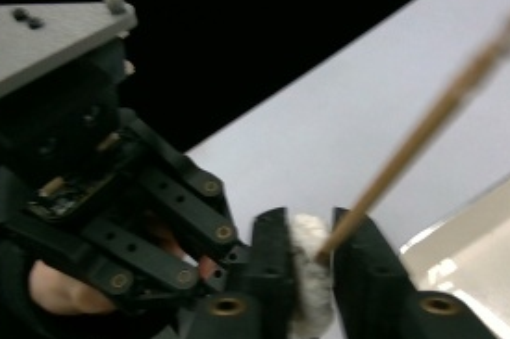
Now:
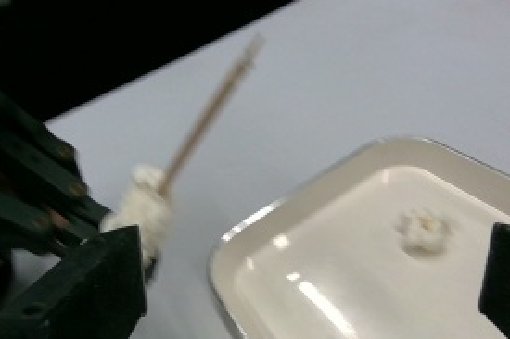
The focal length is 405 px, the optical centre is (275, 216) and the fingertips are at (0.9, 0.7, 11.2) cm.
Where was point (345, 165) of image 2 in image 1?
out of view
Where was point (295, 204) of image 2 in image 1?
[474, 216]
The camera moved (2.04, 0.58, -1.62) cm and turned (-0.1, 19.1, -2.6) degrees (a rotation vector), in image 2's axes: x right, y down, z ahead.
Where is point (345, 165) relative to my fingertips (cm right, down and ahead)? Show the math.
Match in image 1: out of view, so can't triangulate
Depth by eye ~ 24.2 cm
Right of the camera = (x - centre x) * depth / focal length = (345 - 275) * 24.2 / 405 = 4.2 cm
Down from the camera = (y - centre y) * depth / focal length = (165 - 216) * 24.2 / 405 = -3.0 cm
From the fingertips = (right, down, depth) - fingertips = (4.2, -3.0, 24.2) - (0.9, 0.7, 11.2) = (3.3, -3.7, 13.0) cm
If I closed now, would that point be between the fingertips? no
